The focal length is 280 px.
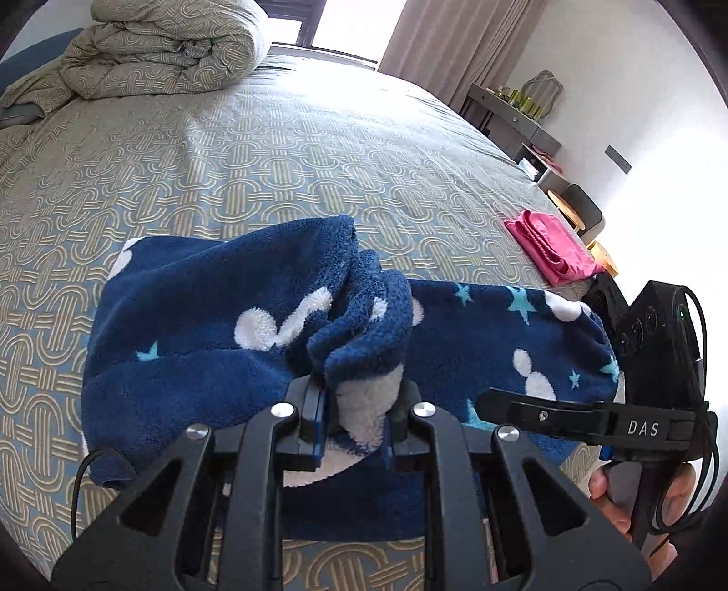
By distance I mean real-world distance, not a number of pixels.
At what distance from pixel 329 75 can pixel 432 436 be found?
114.9 centimetres

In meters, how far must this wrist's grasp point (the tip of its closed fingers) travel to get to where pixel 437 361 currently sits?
0.118

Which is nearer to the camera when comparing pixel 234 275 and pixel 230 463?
pixel 230 463

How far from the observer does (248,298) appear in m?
0.170

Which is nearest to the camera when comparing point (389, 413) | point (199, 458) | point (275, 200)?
point (199, 458)

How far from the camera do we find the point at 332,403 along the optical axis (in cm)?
9.2

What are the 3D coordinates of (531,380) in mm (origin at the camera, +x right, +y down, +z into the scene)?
(185, 95, 239)

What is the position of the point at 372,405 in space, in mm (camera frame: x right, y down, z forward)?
(6, 37, 85)

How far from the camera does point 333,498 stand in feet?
0.465

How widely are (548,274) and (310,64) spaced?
1.187 metres

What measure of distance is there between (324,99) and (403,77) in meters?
1.698

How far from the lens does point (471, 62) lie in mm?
1681

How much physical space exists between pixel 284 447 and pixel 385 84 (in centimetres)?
129.8

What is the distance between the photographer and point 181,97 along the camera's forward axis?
0.451 meters

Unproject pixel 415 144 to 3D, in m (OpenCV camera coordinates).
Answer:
(0.143, -0.333, 0.576)

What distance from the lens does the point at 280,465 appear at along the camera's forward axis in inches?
2.55

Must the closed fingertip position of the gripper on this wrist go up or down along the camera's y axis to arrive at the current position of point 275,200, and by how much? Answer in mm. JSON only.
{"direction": "up", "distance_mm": 146}

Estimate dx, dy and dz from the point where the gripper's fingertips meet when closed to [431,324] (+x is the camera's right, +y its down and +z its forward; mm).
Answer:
(69, -4, 111)

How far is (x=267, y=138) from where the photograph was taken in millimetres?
421

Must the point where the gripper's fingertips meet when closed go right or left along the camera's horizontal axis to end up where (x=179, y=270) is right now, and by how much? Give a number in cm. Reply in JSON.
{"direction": "left", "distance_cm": 12.3}

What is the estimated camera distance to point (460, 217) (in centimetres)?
44.1

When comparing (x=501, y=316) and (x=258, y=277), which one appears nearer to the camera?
(x=258, y=277)

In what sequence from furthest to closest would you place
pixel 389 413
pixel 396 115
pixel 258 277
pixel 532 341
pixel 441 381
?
pixel 396 115 > pixel 532 341 > pixel 441 381 > pixel 258 277 > pixel 389 413

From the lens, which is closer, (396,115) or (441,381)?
(441,381)

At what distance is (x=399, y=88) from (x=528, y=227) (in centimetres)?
94.2

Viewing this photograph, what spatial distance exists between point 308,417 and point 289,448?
1.2 centimetres

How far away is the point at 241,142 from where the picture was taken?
396 mm
